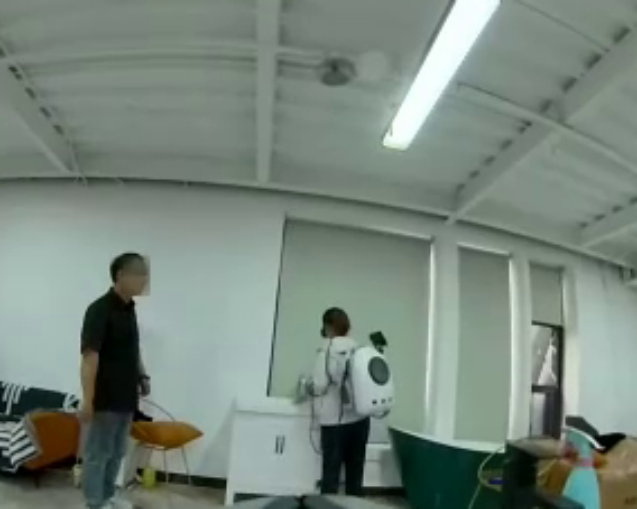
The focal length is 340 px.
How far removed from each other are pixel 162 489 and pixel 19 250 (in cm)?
261.0

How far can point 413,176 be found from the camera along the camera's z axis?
306.0cm

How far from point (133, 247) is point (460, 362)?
3221 millimetres

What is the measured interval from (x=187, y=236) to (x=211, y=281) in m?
0.480

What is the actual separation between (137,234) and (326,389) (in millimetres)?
2158

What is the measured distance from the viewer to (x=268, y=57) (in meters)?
1.795

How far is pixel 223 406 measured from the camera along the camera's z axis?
2.457 meters

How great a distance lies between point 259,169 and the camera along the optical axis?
2799 millimetres

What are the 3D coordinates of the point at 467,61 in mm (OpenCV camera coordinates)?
(875, -1171, 1895)

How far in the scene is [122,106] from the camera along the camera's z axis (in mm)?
2330

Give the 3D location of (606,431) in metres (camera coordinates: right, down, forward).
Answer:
(3.468, 1.869, 2.961)

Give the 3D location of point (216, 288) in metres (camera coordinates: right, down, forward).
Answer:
(-0.872, 0.271, 2.812)

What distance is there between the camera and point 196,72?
2.096 m

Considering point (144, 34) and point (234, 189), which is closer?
point (144, 34)

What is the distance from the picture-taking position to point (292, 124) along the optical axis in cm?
256.9

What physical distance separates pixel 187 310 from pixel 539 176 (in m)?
3.238

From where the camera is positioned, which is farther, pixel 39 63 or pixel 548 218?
pixel 548 218

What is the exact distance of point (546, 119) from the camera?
1903 mm

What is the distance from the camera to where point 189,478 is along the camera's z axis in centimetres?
215.0

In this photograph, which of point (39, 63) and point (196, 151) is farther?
point (196, 151)

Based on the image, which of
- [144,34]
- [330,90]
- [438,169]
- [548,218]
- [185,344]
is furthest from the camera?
[548,218]

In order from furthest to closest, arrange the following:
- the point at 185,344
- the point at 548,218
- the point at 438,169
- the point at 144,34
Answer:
the point at 548,218
the point at 438,169
the point at 185,344
the point at 144,34

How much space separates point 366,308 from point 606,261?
3406 millimetres
